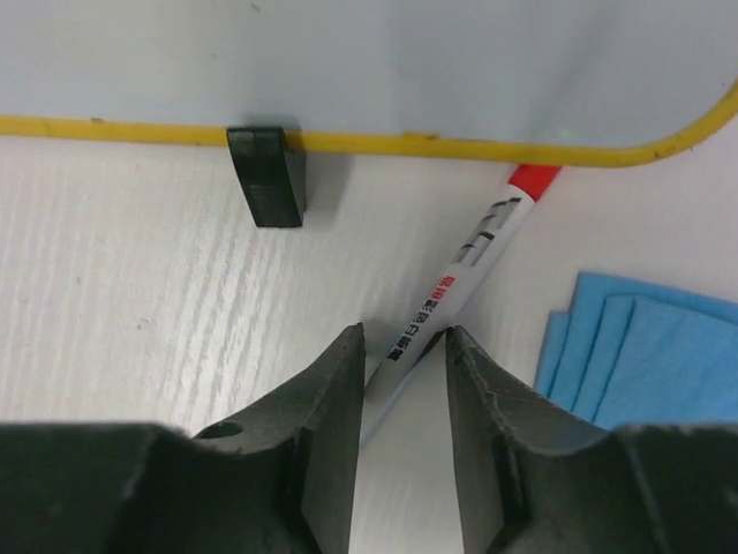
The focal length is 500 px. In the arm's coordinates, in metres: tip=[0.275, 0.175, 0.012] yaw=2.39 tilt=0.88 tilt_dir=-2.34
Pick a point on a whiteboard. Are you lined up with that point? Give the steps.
Whiteboard: at (385, 69)
Spot straight below the gripper: (405, 334)
Gap right in the image ≈ -0.004 m
Gap up in the image ≈ 0.062 m
Image right, in the arm's axes = (cos(yaw), sin(yaw)) = (cos(2.39), sin(2.39)) = (-0.731, 0.683)
Image up, in the arm's axes = (-sin(yaw), cos(yaw)) = (-0.683, -0.731)
Move = gap right * image right + gap up * image up = -0.004 * (-0.731, 0.683) + 0.062 * (-0.683, -0.731) = (-0.039, -0.048) m
New position = tip + move = (0.275, 0.175) + (-0.039, -0.048) = (0.236, 0.127) m
Length of the move = sqrt((-0.039)^2 + (-0.048)^2) = 0.062 m
Lined up (within 0.02 m)? 0.062 >= 0.02, so no
